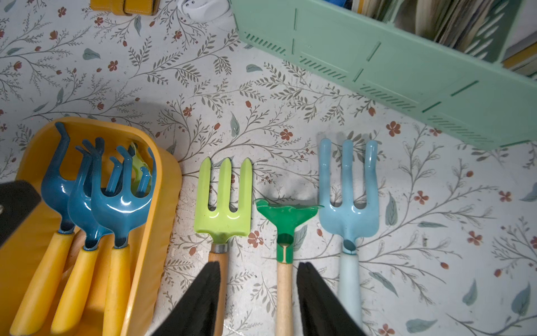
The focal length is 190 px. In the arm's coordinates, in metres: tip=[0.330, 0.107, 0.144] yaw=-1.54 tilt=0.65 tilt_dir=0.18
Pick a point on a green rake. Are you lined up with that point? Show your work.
Green rake: pixel (286, 215)
Where the gripper would land if lowered straight down: (274, 231)
Gap right in the image ≈ 0.015 m
Gap up in the image ≈ 0.019 m
Image right, in the arm's axes = (cos(yaw), sin(yaw)) = (cos(-1.54), sin(-1.54)) = (0.031, -1.000)
Image up, in the arm's axes = (-sin(yaw), cos(yaw)) = (1.000, 0.031)
Move = gap right × image right + gap up × image up = 0.015 × (0.031, -1.000) + 0.019 × (1.000, 0.031) = (0.019, -0.014) m
Goal = tip + move = (0.330, 0.107) + (0.019, -0.014) = (0.349, 0.093) m
Distance to move = √(0.019² + (-0.014)²) = 0.024 m
Lined up (within 0.02 m)? 0.024 ≥ 0.02, so no
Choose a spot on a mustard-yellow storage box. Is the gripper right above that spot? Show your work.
Mustard-yellow storage box: pixel (167, 186)
Where the gripper would land if lowered straight down: (274, 231)
Gap right in the image ≈ -0.114 m
Gap up in the image ≈ 0.048 m
Image right, in the arm's axes = (cos(yaw), sin(yaw)) = (cos(-1.54), sin(-1.54)) = (0.031, -1.000)
Image up, in the arm's axes = (-sin(yaw), cos(yaw)) = (1.000, 0.031)
Move = gap right × image right + gap up × image up = -0.114 × (0.031, -1.000) + 0.048 × (1.000, 0.031) = (0.044, 0.115) m
Goal = tip + move = (0.330, 0.107) + (0.044, 0.115) = (0.374, 0.222) m
Distance to move = √(0.044² + 0.115²) = 0.123 m
Lined up (within 0.02 m)? 0.123 ≥ 0.02, so no
